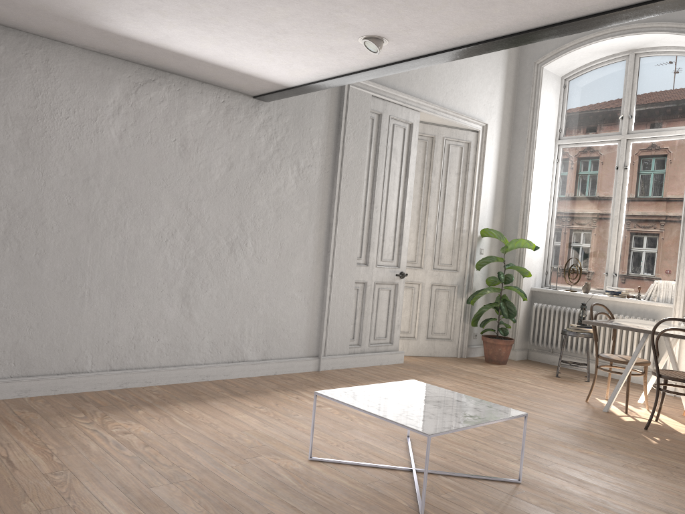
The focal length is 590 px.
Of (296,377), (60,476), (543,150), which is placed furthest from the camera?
(543,150)

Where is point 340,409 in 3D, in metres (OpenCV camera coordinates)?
(-0.01, 1.12, 4.51)

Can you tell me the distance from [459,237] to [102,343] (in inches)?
175

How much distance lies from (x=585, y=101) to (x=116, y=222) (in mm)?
6019

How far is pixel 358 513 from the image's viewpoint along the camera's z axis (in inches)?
108

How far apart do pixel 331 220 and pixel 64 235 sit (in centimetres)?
247

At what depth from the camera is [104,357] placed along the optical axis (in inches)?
176

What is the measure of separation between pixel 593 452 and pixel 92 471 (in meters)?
3.12

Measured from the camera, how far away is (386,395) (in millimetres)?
3415

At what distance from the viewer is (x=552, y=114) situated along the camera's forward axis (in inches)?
304

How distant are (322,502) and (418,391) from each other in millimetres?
1012

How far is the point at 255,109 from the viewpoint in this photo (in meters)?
5.18

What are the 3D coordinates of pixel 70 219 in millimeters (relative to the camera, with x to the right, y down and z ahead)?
(-1938, -306, 4227)

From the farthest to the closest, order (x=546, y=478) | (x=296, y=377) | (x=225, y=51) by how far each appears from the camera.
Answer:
1. (x=296, y=377)
2. (x=225, y=51)
3. (x=546, y=478)

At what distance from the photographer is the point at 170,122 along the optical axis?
4.67 metres

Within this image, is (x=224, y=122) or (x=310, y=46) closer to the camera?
(x=310, y=46)

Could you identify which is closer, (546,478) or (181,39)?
(546,478)

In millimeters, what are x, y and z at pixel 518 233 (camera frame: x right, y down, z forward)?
(2260, -361, 7604)

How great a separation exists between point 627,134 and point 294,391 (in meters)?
5.16

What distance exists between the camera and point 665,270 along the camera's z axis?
679 centimetres

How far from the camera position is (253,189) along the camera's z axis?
17.1 ft

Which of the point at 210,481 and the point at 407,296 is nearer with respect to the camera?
the point at 210,481

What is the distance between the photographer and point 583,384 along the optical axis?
6369 mm
